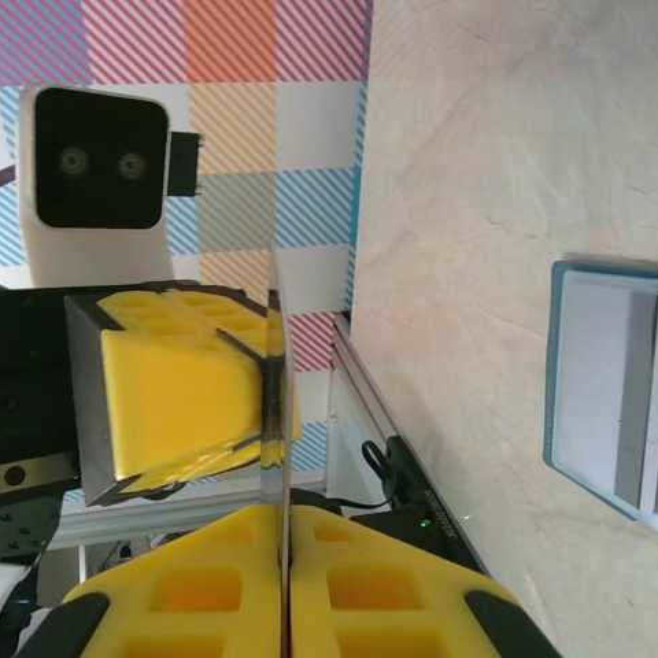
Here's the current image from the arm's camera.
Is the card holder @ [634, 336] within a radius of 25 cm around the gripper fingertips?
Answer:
yep
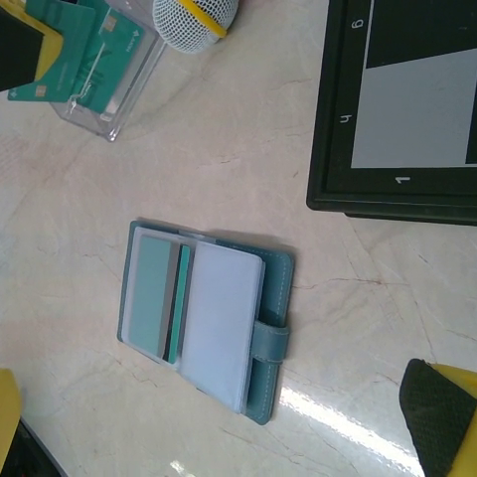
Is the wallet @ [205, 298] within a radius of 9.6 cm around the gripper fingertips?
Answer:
nope
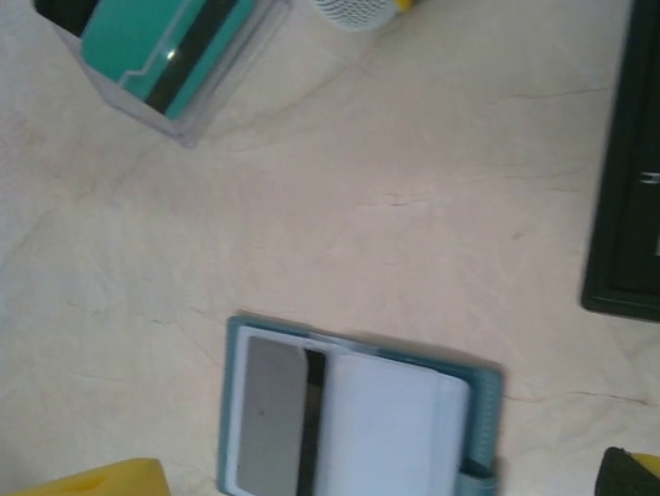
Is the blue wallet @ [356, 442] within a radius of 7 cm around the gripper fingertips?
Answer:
nope
